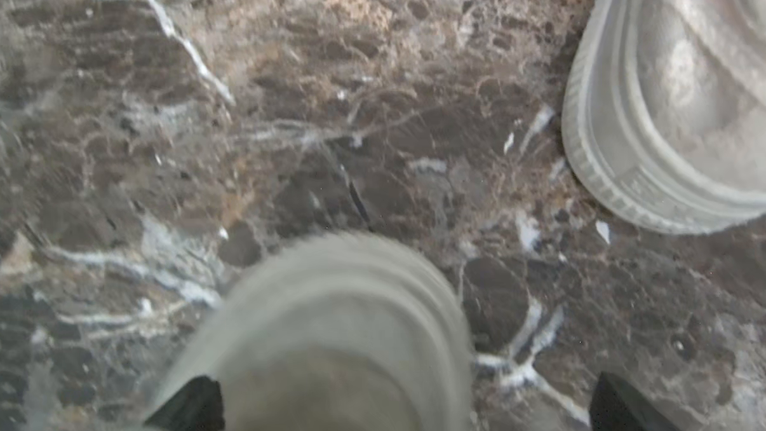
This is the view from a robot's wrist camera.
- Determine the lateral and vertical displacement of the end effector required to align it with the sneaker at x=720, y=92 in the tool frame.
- right: 8.6 cm / up: 4.9 cm
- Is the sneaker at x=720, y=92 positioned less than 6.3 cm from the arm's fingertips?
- no
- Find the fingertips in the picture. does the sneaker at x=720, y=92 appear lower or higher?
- higher
